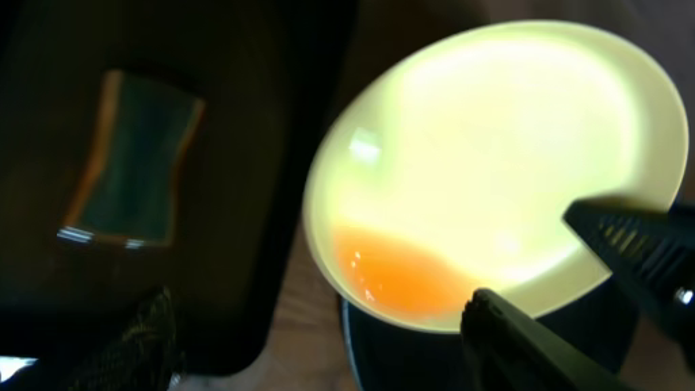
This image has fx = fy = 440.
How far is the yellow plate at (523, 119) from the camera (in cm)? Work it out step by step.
Real size ≈ 18.7 cm
Edge pixels: (303, 212), (687, 136)
Apparent size = sqrt((687 - 303)^2 + (212 - 136)^2) = 391 px
Distance = focal length * real size / apparent size = 440 * 18.7 / 391 = 21.0 cm
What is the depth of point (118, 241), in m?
0.26
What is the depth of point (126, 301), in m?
0.27
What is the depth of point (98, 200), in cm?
23.3
